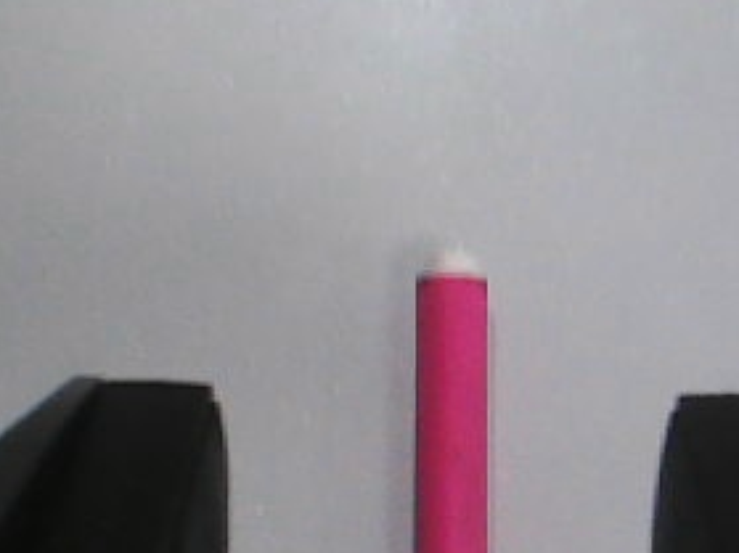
How far is the hot pink pen at x=454, y=506 from me, looking through this camera? Close to 279 mm.
Need depth of the spot at pixel x=112, y=477 from the camera. 103 mm.
Tell me how far into the scene the spot at pixel x=398, y=504 sits, measured from the camera. Close to 283 mm.
